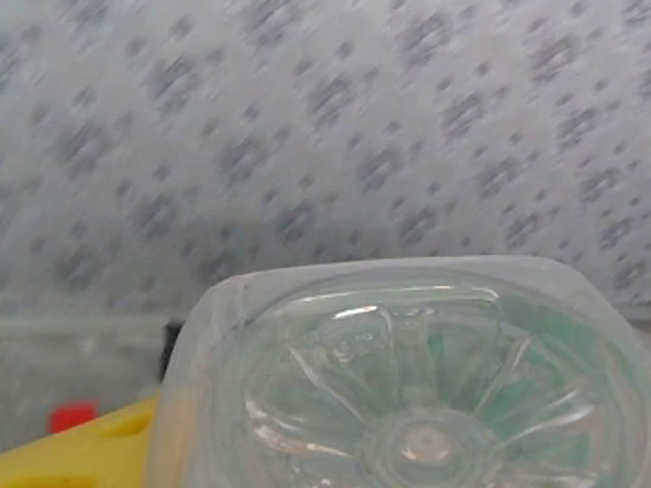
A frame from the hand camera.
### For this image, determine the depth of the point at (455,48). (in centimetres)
Roughly 54.1 centimetres.

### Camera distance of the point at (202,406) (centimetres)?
Roughly 8.2 centimetres.

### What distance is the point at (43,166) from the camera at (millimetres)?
Roughly 561 millimetres.

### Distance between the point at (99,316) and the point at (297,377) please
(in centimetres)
Roughly 61.1 centimetres.

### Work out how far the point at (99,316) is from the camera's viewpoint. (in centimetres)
Roughly 66.6 centimetres.

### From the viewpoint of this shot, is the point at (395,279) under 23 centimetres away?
Yes.

